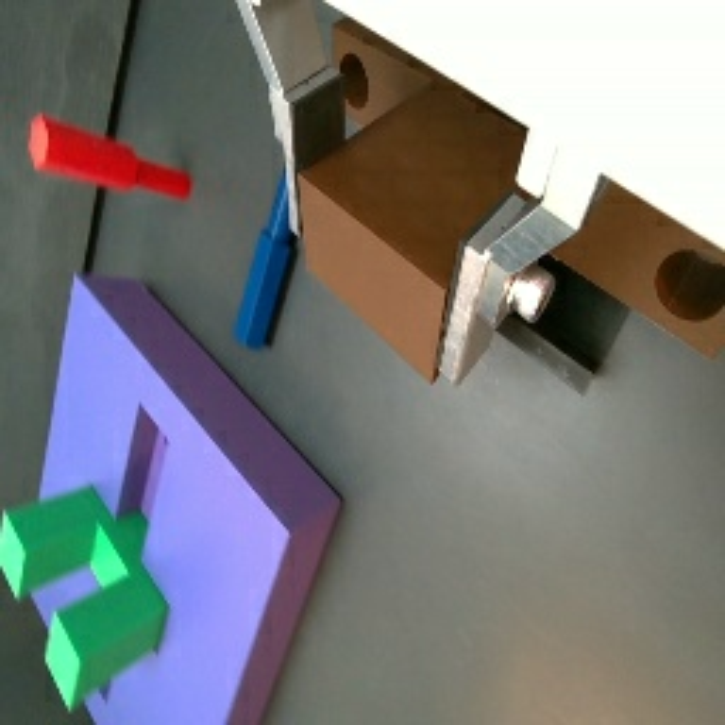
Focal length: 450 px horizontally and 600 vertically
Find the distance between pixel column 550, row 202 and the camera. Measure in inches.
approximately 3.7 in
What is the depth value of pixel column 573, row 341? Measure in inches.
approximately 7.9 in
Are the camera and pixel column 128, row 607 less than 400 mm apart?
yes
